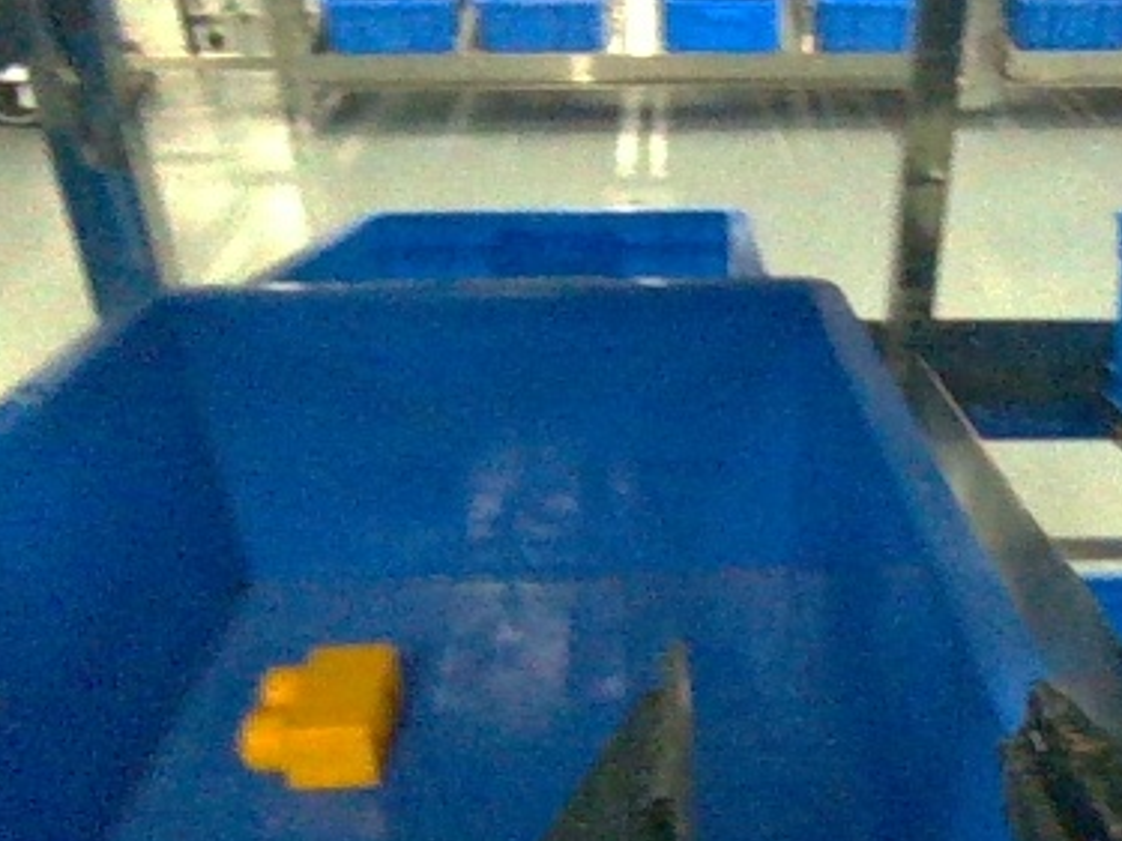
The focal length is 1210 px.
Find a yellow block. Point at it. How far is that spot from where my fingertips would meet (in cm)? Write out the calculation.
Where the fingertips would meet: at (845, 737), depth ≈ 10.0 cm
Yellow block: at (327, 716), depth ≈ 51.2 cm
Ahead = object depth − fingertip depth = 51.2 − 10.0 = 41.2 cm
Right of the fingertips ≈ -18.4 cm
Down from the fingertips ≈ 8.5 cm
Distance = √(ahead² + right² + down²) = √(41.2² + (-18.4)² + 8.5²) = 45.9 cm
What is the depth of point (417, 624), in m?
0.63
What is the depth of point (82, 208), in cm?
93.7
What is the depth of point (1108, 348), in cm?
107.8
